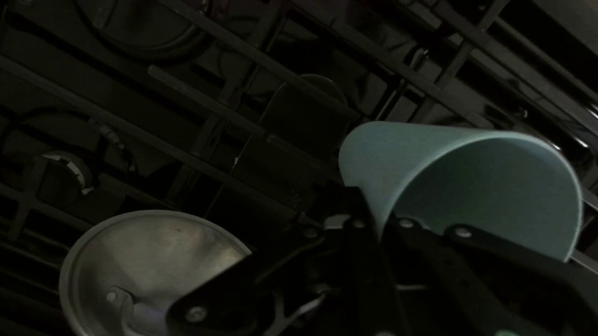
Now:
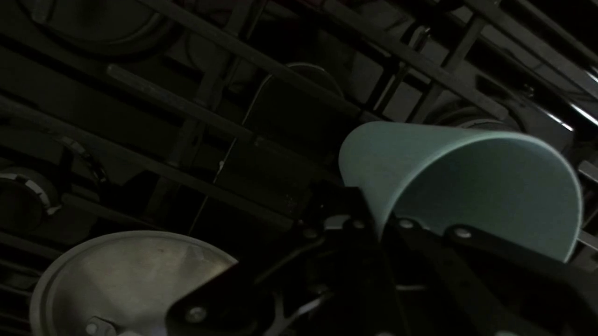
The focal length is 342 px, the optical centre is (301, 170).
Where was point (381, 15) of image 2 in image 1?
[385, 36]
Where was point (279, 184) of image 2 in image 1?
[286, 180]
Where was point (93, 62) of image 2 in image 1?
[135, 64]
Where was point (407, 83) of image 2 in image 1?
[406, 97]
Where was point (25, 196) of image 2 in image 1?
[65, 177]
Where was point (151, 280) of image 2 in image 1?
[166, 257]
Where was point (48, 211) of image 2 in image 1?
[83, 191]
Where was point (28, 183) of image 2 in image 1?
[69, 164]
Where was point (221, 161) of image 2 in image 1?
[236, 157]
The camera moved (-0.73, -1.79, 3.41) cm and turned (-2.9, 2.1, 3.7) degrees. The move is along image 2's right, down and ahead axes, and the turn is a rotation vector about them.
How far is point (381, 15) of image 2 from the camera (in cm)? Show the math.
In image 1: (385, 36)
Lens distortion: small
With the camera's turn undone = (385, 36) rotated by (2.9, -2.1, -3.7) degrees = (364, 12)
Parallax in x = 364 - 381 = -17 px
Pixels from centre = 364 - 301 = 63 px
Depth = (focal length * move right - pixels from centre * move ahead) / parallax = (342 * (-0.73) - 63 * 3.41) / (-17) = (-249.66 - 214.83) / (-17) = -464.49 / (-17) = 27.3 cm
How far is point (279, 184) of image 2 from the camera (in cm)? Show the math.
In image 1: (286, 180)
Lens distortion: small
With the camera's turn undone = (286, 180) rotated by (2.9, -2.1, -3.7) degrees = (274, 164)
Parallax in y = 164 - 184 = -20 px
Pixels from centre = 164 - 170 = -6 px
Depth = (focal length * move down - pixels from centre * move ahead) / parallax = (342 * (-1.79) - (-6) * 3.41) / (-20) = (-612.18 - (-20.46)) / (-20) = -591.72 / (-20) = 29.6 cm
